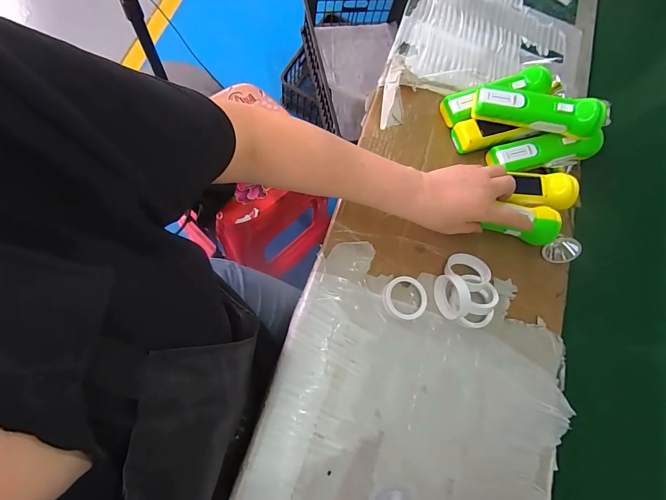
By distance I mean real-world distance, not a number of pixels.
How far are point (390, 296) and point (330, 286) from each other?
2.99 inches

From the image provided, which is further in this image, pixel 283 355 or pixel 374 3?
pixel 374 3

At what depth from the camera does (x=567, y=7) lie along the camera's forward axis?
54.5 centimetres

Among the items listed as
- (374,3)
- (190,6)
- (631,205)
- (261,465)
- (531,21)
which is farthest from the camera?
(190,6)

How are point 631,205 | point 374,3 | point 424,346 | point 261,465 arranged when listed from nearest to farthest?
point 261,465, point 424,346, point 631,205, point 374,3

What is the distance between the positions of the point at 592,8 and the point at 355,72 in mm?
767

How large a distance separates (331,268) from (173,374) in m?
0.232

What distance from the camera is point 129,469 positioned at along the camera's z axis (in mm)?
182

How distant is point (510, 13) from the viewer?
21.17 inches

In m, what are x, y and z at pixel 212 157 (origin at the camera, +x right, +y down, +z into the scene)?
(-0.101, -0.078, 0.281)

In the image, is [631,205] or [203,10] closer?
[631,205]

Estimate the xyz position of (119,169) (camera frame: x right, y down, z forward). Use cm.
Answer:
(-10.5, -4.0, 16.5)

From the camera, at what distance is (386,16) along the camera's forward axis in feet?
3.922

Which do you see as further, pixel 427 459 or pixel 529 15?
pixel 529 15

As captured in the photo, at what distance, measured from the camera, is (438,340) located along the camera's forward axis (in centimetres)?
41.4

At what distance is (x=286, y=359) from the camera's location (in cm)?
38.5

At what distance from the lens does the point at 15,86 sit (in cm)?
13.2

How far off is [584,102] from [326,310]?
16.03 inches

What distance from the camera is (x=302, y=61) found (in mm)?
1240

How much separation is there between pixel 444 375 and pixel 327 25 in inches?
50.66

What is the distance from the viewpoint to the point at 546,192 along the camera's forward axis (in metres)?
0.433

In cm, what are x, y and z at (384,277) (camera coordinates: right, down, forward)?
(6.5, 3.5, 42.2)

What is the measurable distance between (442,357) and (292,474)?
214 millimetres
